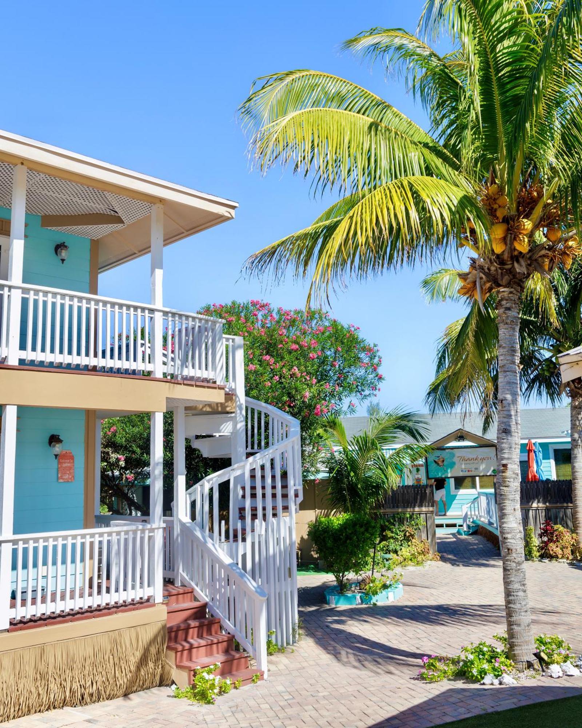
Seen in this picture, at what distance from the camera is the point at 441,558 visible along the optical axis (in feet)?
55.6

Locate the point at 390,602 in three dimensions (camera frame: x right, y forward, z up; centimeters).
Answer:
(186, 1185, -444)

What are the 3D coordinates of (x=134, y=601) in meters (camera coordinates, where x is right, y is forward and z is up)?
(-2.00, 8.08, -3.02)

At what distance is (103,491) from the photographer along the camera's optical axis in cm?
1891

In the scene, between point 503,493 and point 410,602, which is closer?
point 503,493

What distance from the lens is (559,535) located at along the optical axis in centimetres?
1588

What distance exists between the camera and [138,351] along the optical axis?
880 cm

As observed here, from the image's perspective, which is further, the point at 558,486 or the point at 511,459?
the point at 558,486

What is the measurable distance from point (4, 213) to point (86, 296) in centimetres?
276

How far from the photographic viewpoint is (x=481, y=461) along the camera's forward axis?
20.0 meters

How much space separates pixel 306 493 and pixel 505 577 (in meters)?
9.18

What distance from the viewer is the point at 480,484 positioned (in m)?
26.2

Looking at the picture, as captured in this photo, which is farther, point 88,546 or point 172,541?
point 172,541

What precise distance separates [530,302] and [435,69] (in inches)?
352

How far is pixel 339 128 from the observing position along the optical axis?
760 cm

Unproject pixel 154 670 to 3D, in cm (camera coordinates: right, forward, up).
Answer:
(-169, 784, -378)

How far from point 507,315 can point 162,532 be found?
5.28 metres

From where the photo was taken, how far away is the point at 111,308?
348 inches

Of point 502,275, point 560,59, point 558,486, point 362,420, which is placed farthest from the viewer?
point 362,420

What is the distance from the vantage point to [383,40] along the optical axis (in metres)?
8.36

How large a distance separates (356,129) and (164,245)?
4.66 m

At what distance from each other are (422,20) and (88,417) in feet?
25.0

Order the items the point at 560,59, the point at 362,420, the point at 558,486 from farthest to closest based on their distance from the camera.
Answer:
the point at 362,420 → the point at 558,486 → the point at 560,59
